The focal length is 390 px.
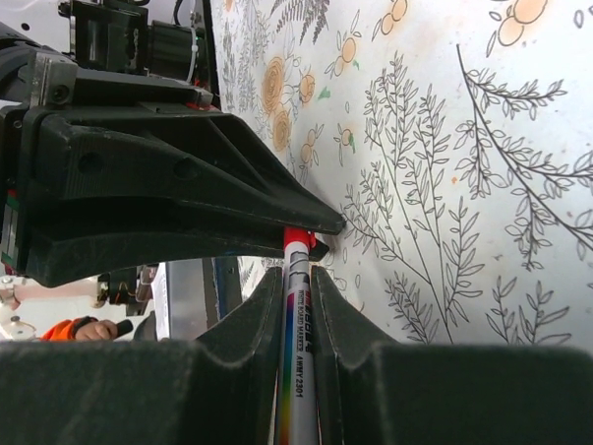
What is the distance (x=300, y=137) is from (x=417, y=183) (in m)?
0.105

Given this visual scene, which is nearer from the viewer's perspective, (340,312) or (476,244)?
(340,312)

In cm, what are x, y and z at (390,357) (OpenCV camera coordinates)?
(0.8, 1.2, 3.4)

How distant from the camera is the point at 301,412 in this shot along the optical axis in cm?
9.3

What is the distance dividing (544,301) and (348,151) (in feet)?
0.361

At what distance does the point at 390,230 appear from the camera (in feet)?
0.515

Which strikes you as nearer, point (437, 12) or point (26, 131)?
point (26, 131)

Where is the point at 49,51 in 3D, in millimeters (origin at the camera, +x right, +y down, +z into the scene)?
(-78, -54, 123)

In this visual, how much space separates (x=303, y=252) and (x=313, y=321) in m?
0.044

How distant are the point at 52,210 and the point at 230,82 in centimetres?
27.6

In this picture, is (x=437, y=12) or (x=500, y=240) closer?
(x=500, y=240)

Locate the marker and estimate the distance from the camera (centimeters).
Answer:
[295,368], 10.3 centimeters

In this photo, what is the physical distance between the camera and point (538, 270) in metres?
0.102

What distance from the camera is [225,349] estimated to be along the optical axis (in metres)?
0.074

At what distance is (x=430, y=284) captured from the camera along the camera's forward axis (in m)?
0.137

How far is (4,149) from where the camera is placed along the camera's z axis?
0.121 meters

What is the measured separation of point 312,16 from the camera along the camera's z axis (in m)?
0.226

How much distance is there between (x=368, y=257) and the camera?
0.170 meters
